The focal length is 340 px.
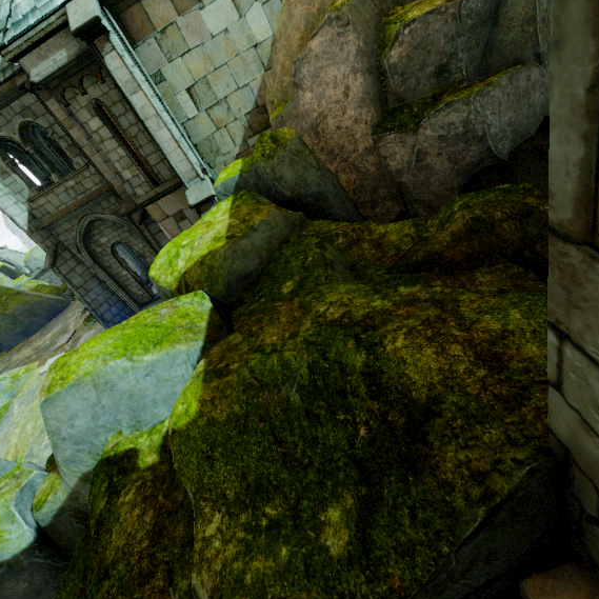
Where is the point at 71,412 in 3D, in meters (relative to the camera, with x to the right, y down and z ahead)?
(-2.42, 1.20, 3.56)

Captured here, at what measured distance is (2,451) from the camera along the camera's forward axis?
12869 mm

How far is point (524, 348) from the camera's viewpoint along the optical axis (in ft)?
6.51

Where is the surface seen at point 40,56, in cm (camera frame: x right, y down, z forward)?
(-626, -587, 840)

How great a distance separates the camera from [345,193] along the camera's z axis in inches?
287

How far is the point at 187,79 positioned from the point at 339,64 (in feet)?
15.3

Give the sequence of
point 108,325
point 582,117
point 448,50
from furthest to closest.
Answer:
point 108,325 > point 448,50 > point 582,117

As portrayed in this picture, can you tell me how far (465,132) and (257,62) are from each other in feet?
19.9

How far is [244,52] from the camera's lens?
8.96 m

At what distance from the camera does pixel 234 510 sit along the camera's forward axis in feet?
7.79

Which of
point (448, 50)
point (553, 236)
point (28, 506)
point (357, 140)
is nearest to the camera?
point (553, 236)

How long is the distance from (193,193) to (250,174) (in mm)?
3760

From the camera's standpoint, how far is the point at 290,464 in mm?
2457

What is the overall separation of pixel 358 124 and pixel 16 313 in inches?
961

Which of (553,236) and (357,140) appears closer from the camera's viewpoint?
(553,236)

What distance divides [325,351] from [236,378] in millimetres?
819

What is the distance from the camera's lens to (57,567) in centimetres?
388

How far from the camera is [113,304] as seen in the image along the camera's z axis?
14724mm

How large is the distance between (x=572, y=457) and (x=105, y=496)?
373 centimetres

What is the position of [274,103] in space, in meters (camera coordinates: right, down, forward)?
(-0.59, -4.57, 8.04)

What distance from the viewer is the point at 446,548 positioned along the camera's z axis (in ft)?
5.37

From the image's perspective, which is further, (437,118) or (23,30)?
(23,30)

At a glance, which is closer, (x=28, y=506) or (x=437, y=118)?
(x=28, y=506)
